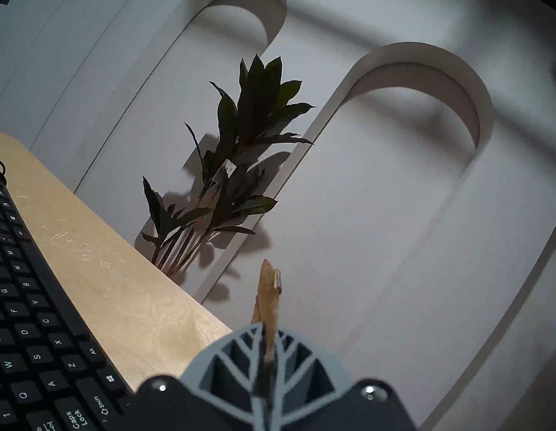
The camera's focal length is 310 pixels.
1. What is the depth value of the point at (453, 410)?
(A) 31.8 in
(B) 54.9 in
(B) 54.9 in
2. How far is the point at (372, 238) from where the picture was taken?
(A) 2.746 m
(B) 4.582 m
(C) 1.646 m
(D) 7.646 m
(C) 1.646 m
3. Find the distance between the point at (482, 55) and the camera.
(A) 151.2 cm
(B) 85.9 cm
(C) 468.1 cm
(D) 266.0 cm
(A) 151.2 cm
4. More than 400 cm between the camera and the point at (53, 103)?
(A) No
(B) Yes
(A) No
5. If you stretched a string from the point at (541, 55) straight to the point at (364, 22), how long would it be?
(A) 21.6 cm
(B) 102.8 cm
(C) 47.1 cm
(B) 102.8 cm
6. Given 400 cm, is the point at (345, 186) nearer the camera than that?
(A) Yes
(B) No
(A) Yes
